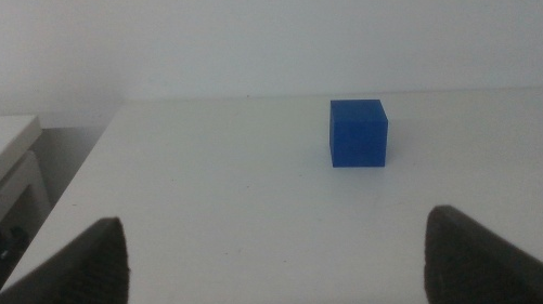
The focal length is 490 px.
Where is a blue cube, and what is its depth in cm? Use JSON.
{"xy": [357, 116], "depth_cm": 47.0}
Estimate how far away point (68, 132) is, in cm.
68.6
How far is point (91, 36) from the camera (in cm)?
62.0
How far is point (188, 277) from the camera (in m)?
0.364
